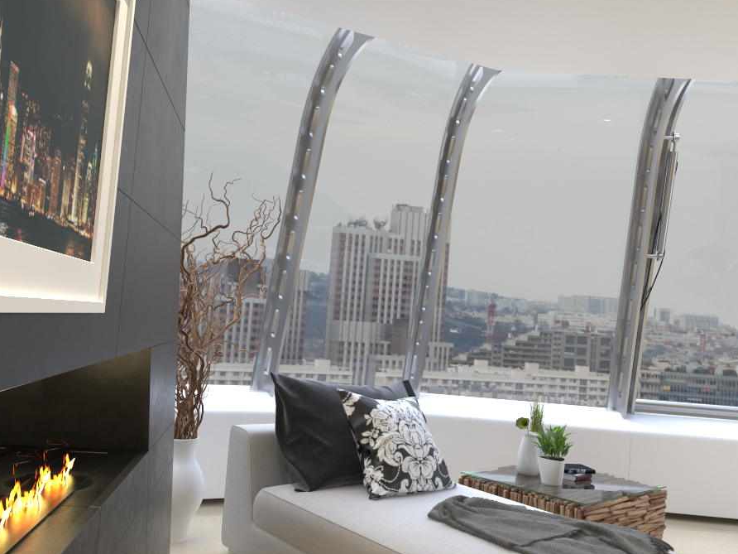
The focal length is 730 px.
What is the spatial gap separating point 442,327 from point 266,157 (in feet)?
6.65

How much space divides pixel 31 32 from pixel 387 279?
4.77 m

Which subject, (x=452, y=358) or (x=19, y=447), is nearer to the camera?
(x=19, y=447)

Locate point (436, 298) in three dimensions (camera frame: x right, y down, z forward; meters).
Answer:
(0.55, 0.18, 6.00)

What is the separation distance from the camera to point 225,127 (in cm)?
497

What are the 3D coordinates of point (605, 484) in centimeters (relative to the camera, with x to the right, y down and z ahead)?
(144, 127, 446)

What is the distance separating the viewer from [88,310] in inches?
61.2

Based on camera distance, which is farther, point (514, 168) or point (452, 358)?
point (452, 358)

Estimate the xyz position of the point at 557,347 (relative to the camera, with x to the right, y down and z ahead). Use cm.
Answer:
(154, 57, 598)

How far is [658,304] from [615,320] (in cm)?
35

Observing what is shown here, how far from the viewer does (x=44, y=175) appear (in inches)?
48.8

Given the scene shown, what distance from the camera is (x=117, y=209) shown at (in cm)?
187

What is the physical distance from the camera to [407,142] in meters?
5.57

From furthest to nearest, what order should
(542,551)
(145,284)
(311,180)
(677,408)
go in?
1. (677,408)
2. (311,180)
3. (542,551)
4. (145,284)

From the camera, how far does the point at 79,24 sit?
1.37m

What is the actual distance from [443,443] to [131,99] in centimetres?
427

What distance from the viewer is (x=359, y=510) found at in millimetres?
3351

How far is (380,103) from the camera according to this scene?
5.33 metres

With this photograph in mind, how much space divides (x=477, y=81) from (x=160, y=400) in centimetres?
347

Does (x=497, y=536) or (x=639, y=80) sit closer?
(x=497, y=536)

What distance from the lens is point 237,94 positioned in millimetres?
4935

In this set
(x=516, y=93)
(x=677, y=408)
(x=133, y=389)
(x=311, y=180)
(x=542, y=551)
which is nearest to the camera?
(x=133, y=389)

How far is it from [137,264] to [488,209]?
13.0 ft
